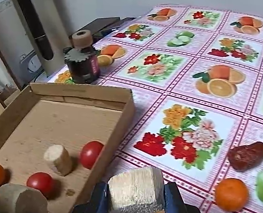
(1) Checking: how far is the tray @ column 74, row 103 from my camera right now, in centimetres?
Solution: 33.7
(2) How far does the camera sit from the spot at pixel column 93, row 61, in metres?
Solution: 0.367
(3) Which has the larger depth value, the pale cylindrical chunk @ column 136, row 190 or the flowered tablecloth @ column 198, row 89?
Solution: flowered tablecloth
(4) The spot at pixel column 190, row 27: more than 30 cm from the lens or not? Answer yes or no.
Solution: yes
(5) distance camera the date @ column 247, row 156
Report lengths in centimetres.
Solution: 18.1
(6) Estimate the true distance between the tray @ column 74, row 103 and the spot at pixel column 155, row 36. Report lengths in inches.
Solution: 10.3
